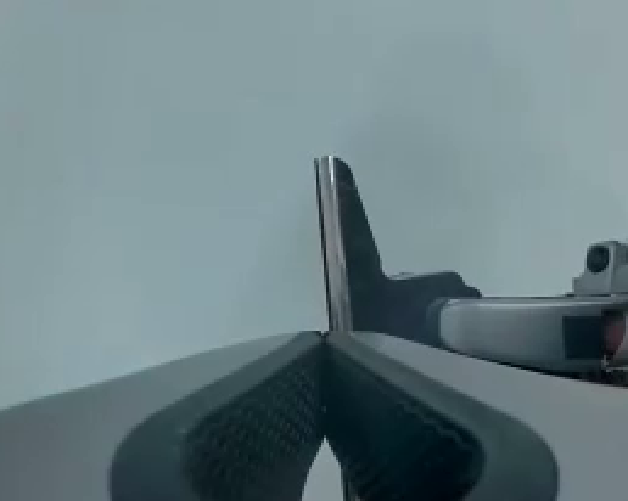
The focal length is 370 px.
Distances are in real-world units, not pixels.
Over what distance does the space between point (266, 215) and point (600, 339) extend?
570mm

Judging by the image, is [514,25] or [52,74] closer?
[514,25]

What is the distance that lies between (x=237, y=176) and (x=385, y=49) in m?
0.368

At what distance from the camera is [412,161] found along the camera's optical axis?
1.971 feet

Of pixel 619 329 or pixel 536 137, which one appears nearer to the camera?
pixel 619 329

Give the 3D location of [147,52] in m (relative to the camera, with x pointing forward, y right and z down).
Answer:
(0.706, -0.387, -0.427)

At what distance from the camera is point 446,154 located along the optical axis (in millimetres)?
587

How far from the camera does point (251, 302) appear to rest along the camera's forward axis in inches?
26.88

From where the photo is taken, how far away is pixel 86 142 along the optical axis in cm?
75.2

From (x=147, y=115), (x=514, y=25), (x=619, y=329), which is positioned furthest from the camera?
(x=147, y=115)

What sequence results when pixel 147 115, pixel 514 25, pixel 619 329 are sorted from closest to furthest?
1. pixel 619 329
2. pixel 514 25
3. pixel 147 115

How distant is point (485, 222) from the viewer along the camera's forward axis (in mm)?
582

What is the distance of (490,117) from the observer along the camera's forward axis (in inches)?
22.21

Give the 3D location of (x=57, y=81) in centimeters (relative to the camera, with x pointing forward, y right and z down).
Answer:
(76.9, -67.2, -39.4)

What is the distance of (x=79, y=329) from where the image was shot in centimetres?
78.4

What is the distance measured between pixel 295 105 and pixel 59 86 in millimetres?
646

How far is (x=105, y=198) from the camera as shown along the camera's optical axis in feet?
2.447

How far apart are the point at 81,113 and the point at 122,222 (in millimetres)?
298

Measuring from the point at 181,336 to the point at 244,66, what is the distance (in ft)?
1.797

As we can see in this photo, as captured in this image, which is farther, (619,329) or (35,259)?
(35,259)

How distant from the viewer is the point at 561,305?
6.26 inches

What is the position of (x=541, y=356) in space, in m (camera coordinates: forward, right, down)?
(0.163, 0.107, 0.056)

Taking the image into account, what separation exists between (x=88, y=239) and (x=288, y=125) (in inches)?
20.26
